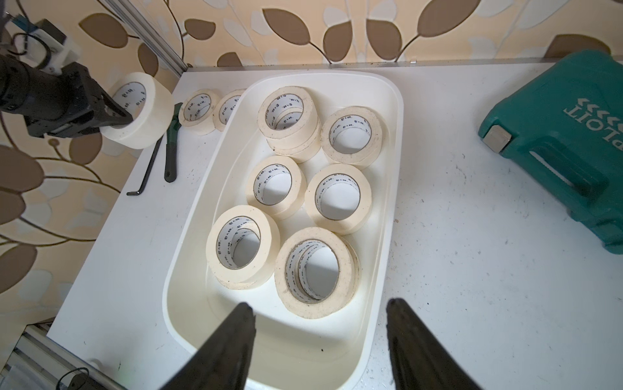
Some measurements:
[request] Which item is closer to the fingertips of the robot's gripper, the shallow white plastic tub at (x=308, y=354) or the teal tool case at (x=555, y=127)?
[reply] The shallow white plastic tub
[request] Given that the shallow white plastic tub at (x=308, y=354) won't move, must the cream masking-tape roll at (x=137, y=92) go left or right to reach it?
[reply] Right
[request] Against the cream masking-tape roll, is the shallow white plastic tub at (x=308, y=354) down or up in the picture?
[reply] Down
